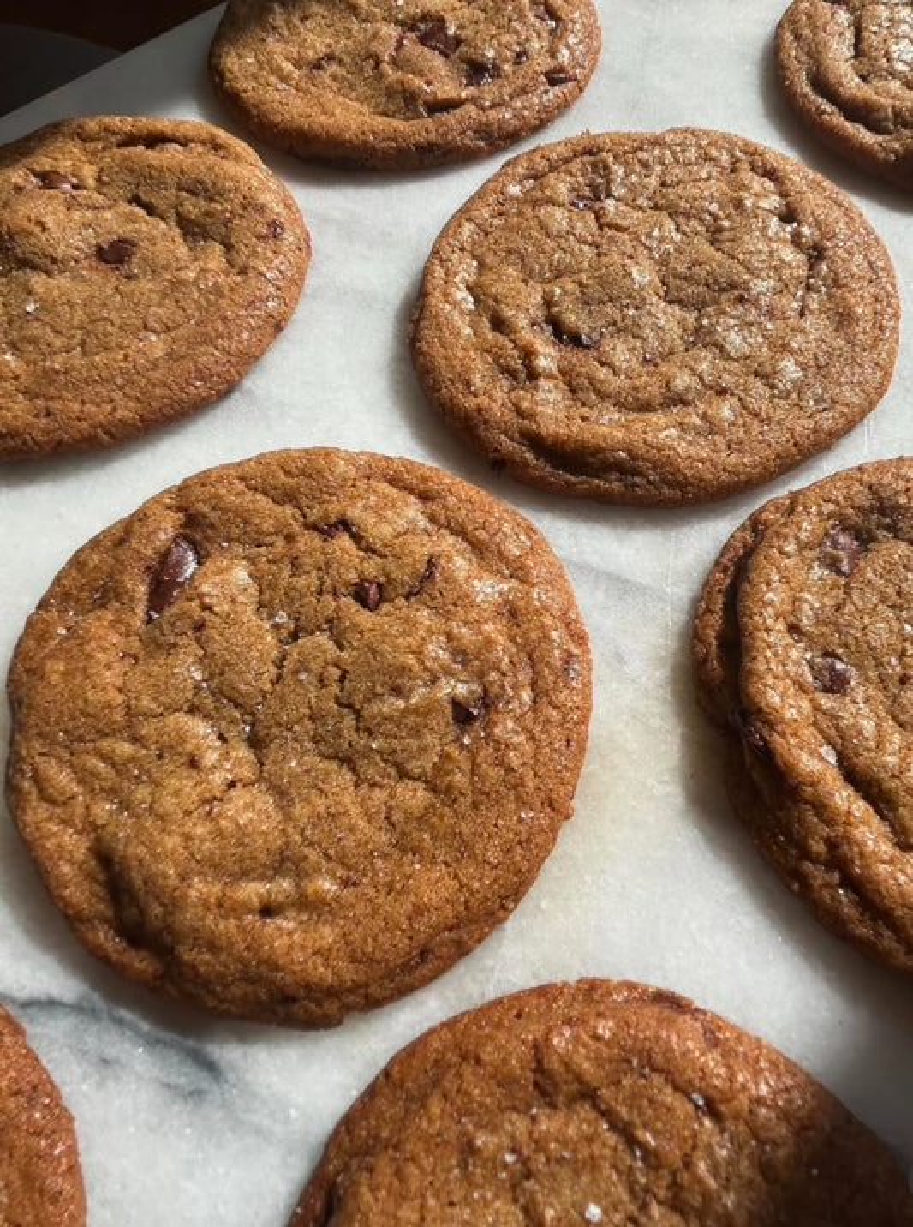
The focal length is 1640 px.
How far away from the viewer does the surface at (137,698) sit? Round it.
25 cm or so.
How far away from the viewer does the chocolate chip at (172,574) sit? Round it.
26 cm or so.
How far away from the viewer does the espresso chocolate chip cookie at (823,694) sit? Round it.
25 cm or so.
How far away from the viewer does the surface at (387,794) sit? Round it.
24 cm or so.
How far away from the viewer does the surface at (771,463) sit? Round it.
27 cm or so.
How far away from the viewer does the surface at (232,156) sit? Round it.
30 cm or so.
